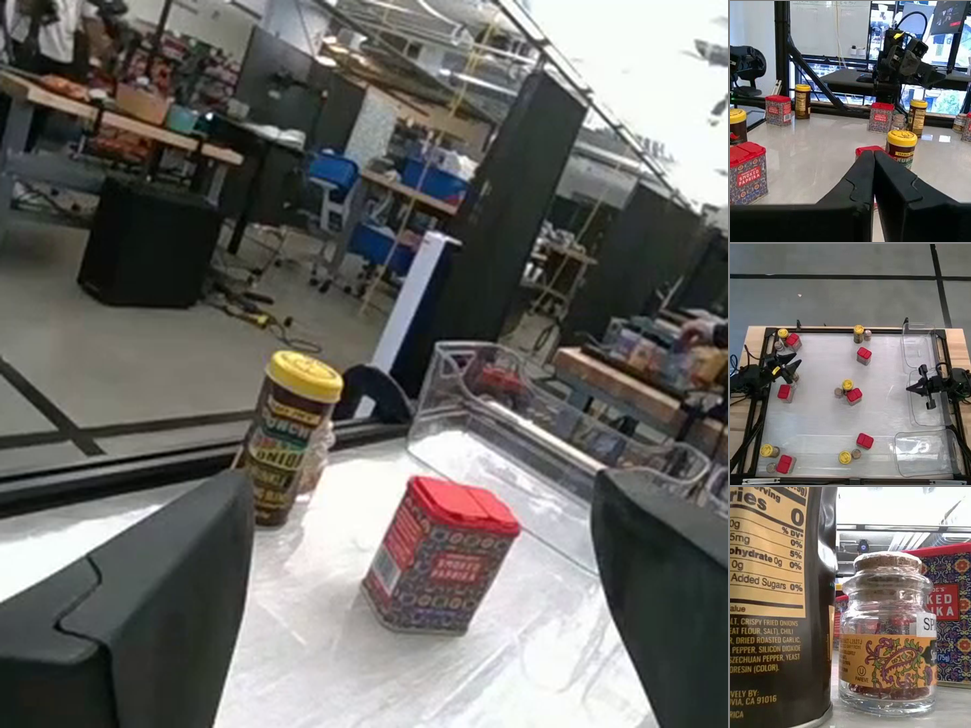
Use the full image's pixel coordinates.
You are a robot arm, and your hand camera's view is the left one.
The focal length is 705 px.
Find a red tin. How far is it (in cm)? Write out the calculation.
Pixel: (438, 555)
Edges: (408, 631), (472, 486)
Size in the image = √((472 − 408)² + (631 − 486)²) = 158 px
Physical size ≈ 9.4 cm
Distance from the camera = focal length × physical size / size in the image = 705 × 9.4 / 158 = 41.9 cm
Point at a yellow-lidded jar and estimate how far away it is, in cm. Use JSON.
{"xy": [293, 438], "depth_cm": 43.8}
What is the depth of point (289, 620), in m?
0.39
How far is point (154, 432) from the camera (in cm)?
244.1
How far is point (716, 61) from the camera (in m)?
4.50
